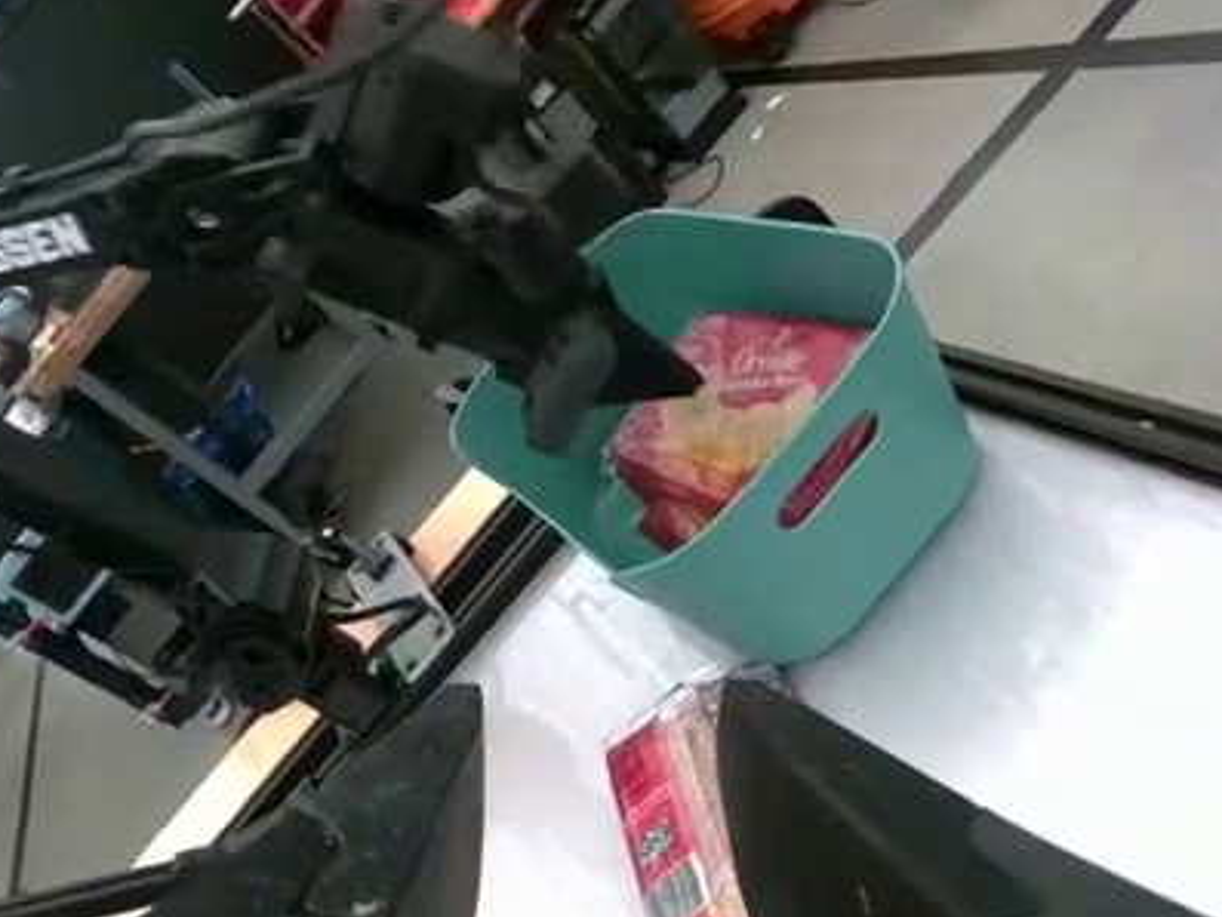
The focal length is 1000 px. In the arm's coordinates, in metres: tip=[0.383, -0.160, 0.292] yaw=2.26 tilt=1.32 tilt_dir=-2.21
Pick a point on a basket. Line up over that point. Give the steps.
Basket: pixel (786, 570)
Spot straight below the gripper: below the picture
Error right in the picture ≈ -0.053 m
Error up in the picture ≈ 0.242 m
Picture right, in the arm's axes = (cos(yaw), sin(yaw)) = (cos(2.26), sin(2.26)) = (-0.636, 0.772)
Picture up, in the arm's axes = (-sin(yaw), cos(yaw)) = (-0.772, -0.636)
Move = error right · picture right + error up · picture up = -0.053 · (-0.636, 0.772) + 0.242 · (-0.772, -0.636) = (-0.153, -0.195) m
New position = tip + move = (0.383, -0.160) + (-0.153, -0.195) = (0.230, -0.355) m
Distance to move = √((-0.153)² + (-0.195)²) = 0.248 m
Lined up before moving (within 0.02 m)? 0.248 ≥ 0.02, so no
